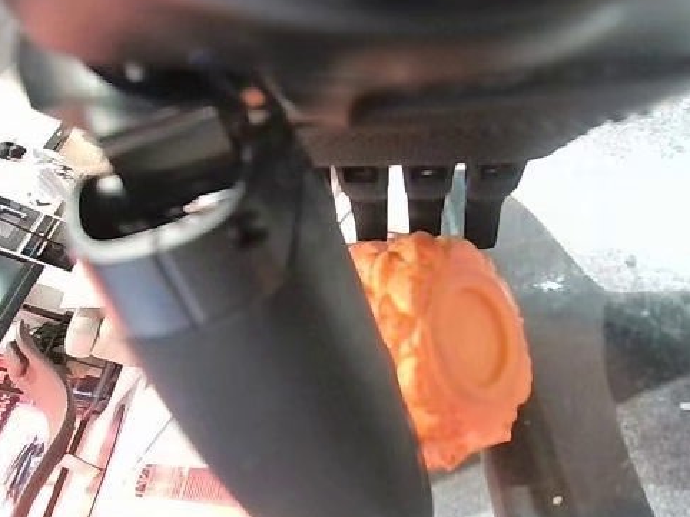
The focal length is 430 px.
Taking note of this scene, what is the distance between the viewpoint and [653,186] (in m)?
0.14

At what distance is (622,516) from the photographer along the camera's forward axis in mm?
111

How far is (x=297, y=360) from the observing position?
0.06 meters

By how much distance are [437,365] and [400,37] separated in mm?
77

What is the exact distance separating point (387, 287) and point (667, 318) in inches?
3.40

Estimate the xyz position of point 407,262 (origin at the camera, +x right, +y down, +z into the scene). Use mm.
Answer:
(17, 1, 114)

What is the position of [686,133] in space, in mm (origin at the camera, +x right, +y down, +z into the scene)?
(115, -42, 138)

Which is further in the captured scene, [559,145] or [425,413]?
[425,413]

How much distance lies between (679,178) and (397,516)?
13.9cm

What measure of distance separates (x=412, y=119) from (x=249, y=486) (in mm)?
56

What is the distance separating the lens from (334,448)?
6.1cm

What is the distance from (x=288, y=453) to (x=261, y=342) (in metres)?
0.02

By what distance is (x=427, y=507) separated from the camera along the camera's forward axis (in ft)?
0.25

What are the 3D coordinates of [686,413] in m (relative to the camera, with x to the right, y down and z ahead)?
(0.093, 0.042, 0.107)

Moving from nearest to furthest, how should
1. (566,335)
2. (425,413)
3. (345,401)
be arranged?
(345,401) < (425,413) < (566,335)

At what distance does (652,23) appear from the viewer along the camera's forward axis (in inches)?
1.79

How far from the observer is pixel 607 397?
0.417 feet

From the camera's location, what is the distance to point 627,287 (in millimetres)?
135

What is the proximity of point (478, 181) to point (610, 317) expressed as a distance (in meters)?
0.07

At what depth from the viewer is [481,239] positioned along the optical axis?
0.14 meters

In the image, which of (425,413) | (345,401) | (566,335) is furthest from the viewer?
(566,335)

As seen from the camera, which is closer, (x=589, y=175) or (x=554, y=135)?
(x=554, y=135)
